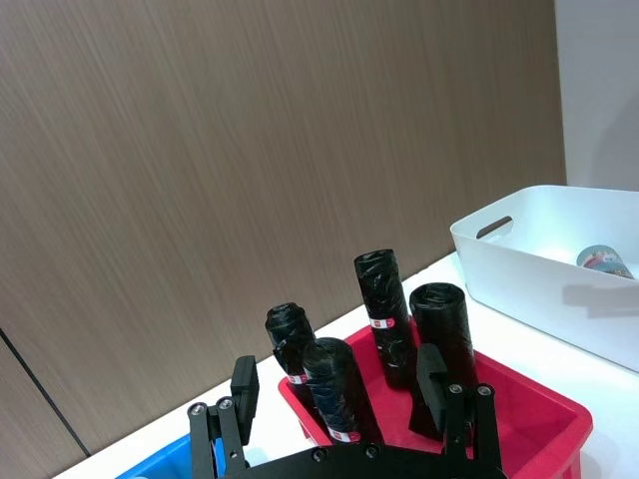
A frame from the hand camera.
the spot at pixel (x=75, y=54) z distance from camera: 432 millimeters
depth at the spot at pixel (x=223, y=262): 550 millimeters
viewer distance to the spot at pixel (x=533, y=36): 716 millimeters
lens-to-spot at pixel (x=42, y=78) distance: 422 millimeters
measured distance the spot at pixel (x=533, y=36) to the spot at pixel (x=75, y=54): 740 millimeters
